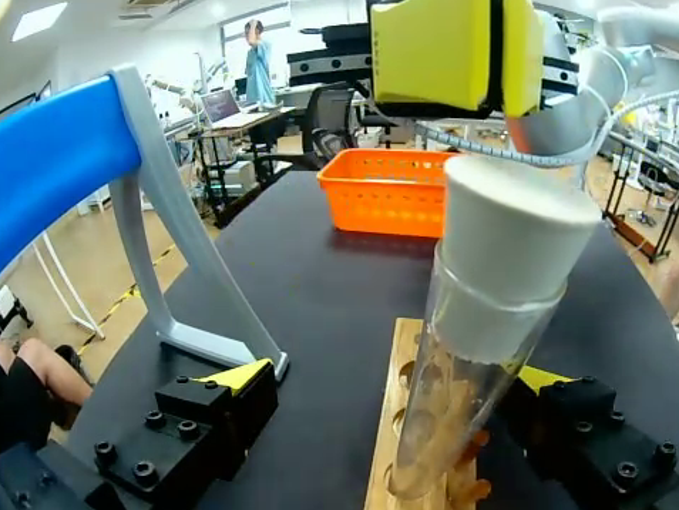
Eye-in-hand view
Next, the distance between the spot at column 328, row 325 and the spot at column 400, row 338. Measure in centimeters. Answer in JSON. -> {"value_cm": 13.9}
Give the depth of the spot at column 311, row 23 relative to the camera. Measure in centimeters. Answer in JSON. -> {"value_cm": 413.3}
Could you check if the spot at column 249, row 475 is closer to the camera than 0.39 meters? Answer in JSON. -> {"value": true}
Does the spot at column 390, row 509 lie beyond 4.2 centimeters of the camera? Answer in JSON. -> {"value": true}
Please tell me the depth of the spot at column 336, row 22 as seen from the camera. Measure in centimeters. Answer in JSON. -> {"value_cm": 400.5}
